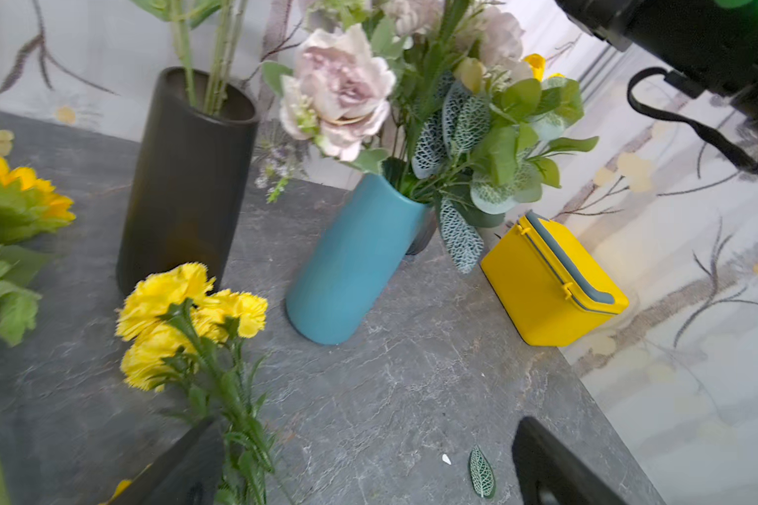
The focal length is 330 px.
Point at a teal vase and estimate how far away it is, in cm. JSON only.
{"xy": [342, 280], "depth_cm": 34.3}
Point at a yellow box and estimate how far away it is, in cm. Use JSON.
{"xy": [556, 290], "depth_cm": 59.5}
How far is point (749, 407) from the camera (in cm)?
52.6
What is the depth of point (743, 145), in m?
0.551
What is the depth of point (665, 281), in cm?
61.9
